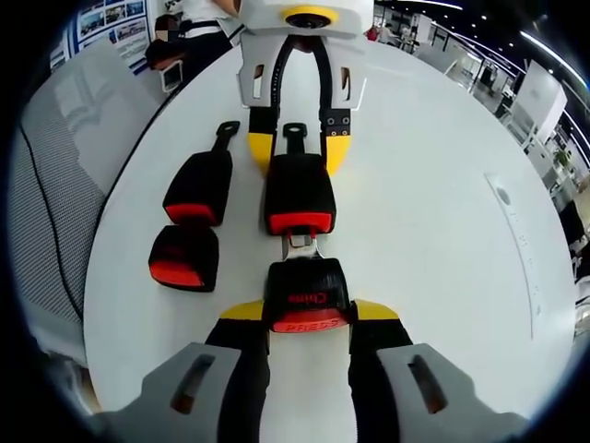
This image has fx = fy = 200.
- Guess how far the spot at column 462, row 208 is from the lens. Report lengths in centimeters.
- 18.1 centimeters from the camera.
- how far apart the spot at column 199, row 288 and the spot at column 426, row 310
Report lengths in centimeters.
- They're about 17.7 centimeters apart.
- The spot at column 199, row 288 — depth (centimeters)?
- I'd estimate 11.7 centimeters.
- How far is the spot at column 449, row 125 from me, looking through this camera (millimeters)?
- I'd say 282 millimeters.
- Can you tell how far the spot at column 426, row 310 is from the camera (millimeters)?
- 125 millimeters, roughly.
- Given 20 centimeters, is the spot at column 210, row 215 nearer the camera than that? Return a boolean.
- True
